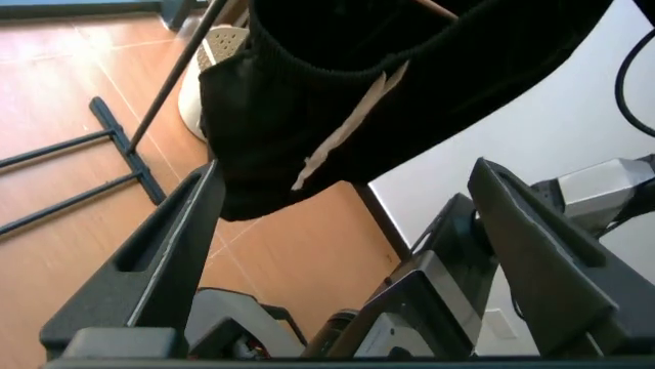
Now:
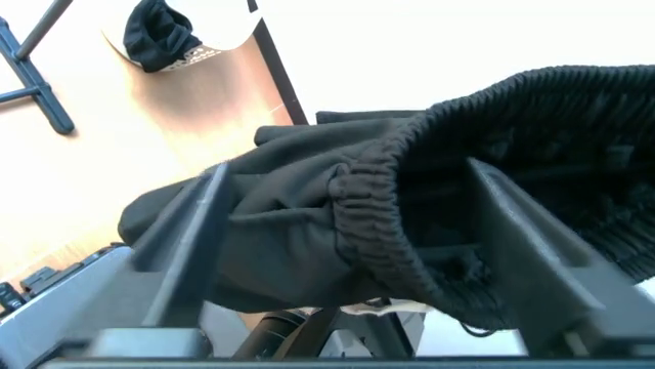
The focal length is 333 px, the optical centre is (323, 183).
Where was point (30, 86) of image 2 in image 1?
[136, 171]
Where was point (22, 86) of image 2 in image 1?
[130, 171]
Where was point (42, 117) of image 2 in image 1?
[144, 193]
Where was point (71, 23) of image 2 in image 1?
[162, 120]
